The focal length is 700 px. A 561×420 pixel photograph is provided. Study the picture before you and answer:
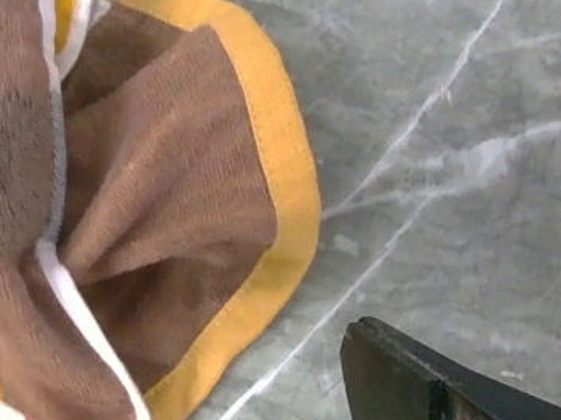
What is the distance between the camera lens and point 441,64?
250 mm

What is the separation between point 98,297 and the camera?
0.23 m

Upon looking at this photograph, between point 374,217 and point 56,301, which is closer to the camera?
point 56,301

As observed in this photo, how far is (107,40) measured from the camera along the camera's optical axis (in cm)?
25.2

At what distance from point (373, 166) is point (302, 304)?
0.05 m

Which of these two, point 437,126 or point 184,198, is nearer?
point 184,198

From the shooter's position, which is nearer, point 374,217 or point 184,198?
point 184,198

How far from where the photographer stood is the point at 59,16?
220mm

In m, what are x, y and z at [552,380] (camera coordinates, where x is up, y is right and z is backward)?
(-0.055, 0.085, -0.234)

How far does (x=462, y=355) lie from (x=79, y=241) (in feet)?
0.42

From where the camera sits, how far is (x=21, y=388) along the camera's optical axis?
0.22 m

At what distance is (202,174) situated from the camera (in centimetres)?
20.7

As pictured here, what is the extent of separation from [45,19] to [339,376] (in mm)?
149

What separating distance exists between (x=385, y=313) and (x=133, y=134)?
103mm

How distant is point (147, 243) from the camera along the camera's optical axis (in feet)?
0.69

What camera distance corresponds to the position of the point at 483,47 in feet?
0.82

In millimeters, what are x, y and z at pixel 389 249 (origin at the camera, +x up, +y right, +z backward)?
(-14, 35, -242)

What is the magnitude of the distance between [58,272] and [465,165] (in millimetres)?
139

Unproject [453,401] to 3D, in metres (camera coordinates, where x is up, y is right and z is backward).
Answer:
(-0.026, 0.023, -0.098)

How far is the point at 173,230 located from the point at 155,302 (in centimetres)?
4.1

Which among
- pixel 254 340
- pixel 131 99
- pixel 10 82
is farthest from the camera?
pixel 254 340

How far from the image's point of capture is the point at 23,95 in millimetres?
192

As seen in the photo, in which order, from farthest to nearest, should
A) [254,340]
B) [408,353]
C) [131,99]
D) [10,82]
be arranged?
1. [254,340]
2. [131,99]
3. [10,82]
4. [408,353]
